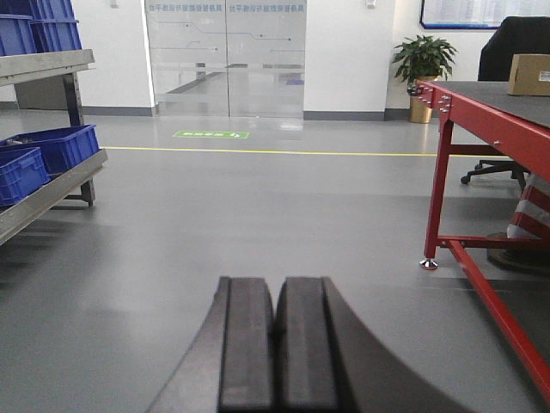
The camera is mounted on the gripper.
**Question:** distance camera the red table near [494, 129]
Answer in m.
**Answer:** 1.28

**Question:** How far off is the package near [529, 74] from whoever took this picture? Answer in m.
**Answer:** 1.59

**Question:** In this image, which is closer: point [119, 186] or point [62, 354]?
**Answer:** point [62, 354]

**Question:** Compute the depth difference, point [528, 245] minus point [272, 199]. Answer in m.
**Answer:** -0.83

